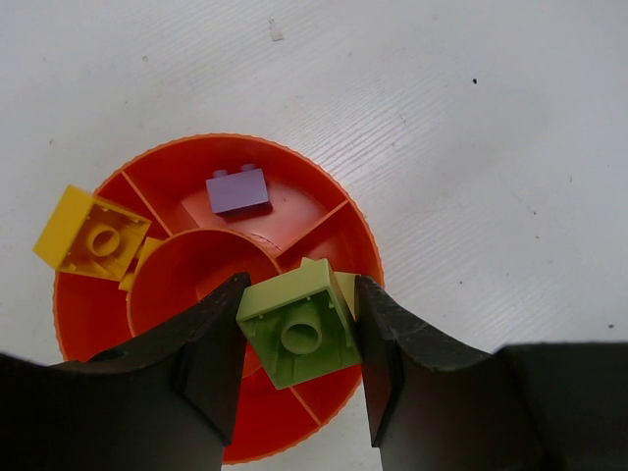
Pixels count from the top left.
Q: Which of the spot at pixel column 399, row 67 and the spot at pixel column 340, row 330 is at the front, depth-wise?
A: The spot at pixel column 340, row 330.
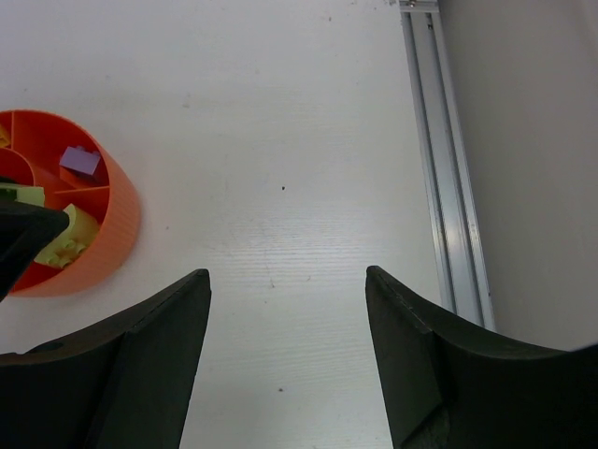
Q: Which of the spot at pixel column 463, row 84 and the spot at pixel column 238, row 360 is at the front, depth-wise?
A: The spot at pixel column 238, row 360.
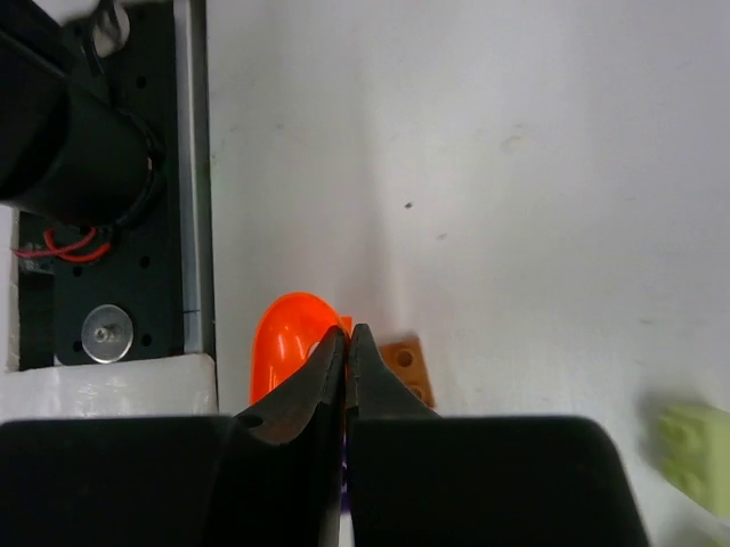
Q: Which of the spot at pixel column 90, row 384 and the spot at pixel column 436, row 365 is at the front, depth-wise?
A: The spot at pixel column 436, row 365.
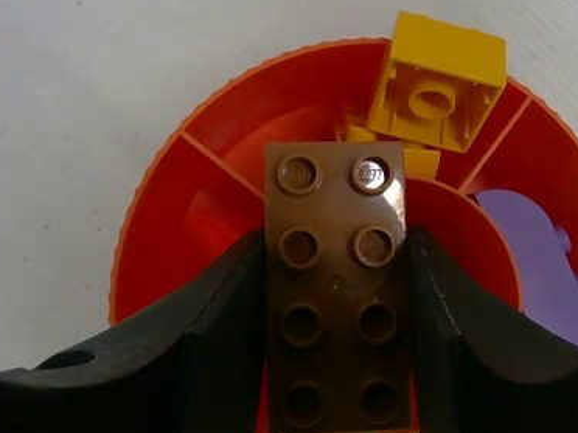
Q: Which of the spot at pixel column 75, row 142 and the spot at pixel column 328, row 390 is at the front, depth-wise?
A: The spot at pixel column 328, row 390.
